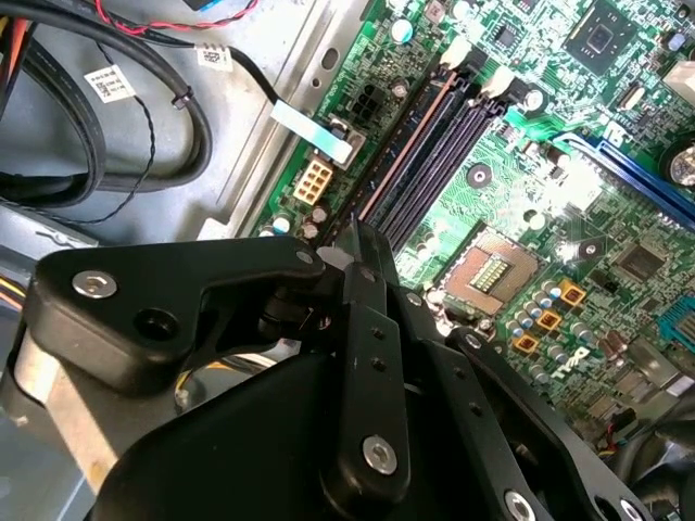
| farther from camera (the spot at pixel [640, 116] vs the spot at pixel [126, 234]) | the spot at pixel [126, 234] |
| closer: the spot at pixel [672, 73] or the spot at pixel [260, 377] | the spot at pixel [260, 377] |
| front-most of the spot at pixel [597, 411], the spot at pixel [141, 138] | the spot at pixel [141, 138] |
| distance from camera to the spot at pixel [213, 115] | 19.9 cm |
